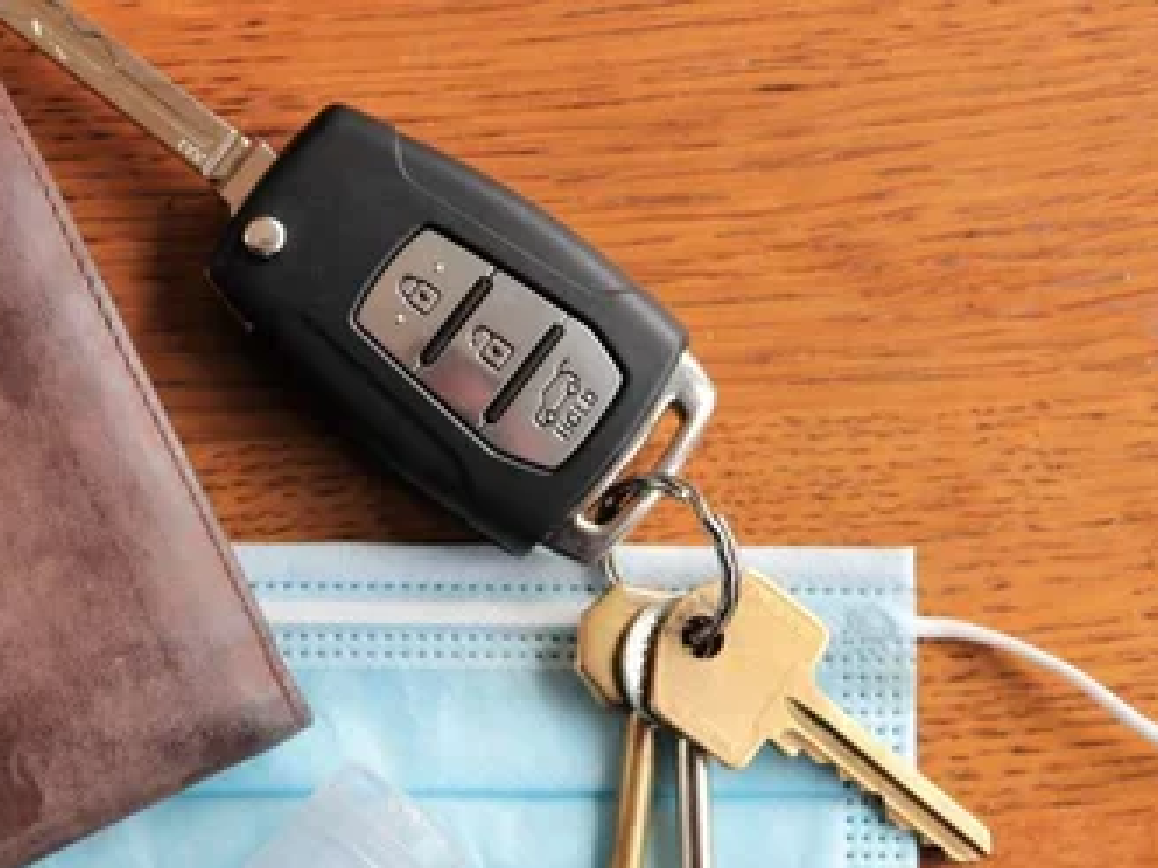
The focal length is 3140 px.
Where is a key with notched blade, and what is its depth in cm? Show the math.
Pixel: (792, 708)
Opposite edges: (666, 621), (988, 852)
Span in pixels = √((988 − 666)² + (852 − 621)²) = 396 px
Real span ≈ 5.6 cm
Distance from the camera = focal length × real span / span in pixels = 3140 × 5.6 / 396 = 44.4 cm
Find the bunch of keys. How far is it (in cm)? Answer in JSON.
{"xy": [729, 719], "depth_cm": 44.2}
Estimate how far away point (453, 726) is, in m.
0.45
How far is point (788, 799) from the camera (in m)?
0.45
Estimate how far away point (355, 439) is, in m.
0.44
